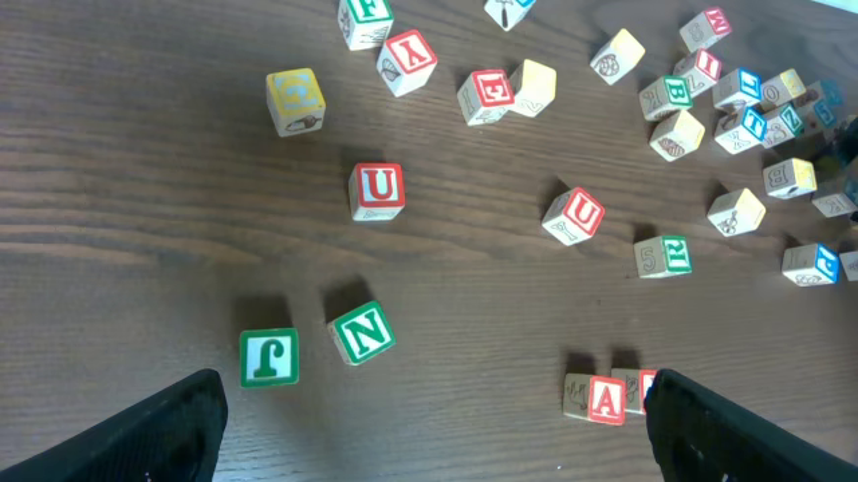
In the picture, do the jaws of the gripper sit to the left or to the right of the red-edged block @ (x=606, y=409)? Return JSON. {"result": "left"}
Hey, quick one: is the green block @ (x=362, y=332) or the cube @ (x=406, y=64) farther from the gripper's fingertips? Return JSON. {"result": "cube"}
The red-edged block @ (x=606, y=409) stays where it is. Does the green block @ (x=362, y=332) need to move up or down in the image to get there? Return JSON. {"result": "down"}
